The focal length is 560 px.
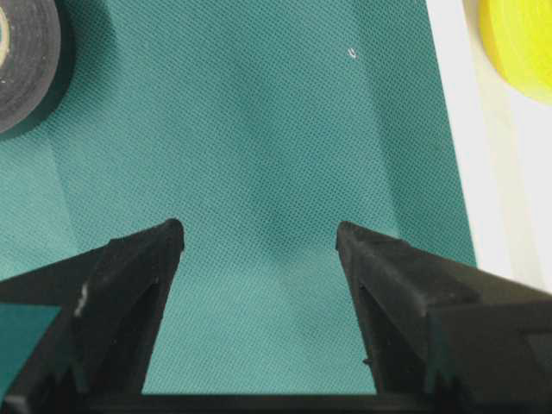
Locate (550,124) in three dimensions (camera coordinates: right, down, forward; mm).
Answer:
(108, -35, 217)

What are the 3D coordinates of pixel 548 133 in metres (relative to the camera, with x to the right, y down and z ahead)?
(0.107, -0.032, 0.217)

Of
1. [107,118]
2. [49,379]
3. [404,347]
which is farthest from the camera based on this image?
[107,118]

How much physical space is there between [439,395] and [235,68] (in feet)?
0.495

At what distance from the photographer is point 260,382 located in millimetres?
221

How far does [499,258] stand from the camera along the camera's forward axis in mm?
181

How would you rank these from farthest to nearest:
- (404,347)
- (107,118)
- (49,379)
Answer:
(107,118), (404,347), (49,379)

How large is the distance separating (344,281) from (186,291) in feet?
0.202

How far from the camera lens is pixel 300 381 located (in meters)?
0.223

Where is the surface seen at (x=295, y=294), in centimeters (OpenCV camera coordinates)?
(0.9, 3.1, 21.9)

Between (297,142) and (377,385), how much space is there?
112mm

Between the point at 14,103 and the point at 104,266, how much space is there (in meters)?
0.108

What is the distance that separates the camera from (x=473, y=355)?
7.9 centimetres

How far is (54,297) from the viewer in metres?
0.092

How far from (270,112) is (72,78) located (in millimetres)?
74

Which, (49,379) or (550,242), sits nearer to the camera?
(49,379)

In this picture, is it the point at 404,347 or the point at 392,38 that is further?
the point at 392,38

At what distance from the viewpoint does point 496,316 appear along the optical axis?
0.277 feet

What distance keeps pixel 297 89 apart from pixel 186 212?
6.3 cm

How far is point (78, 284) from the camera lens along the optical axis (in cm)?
9.8

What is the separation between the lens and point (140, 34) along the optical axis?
206 mm

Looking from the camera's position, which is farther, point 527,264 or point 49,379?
point 527,264

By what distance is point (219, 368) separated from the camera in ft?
0.722
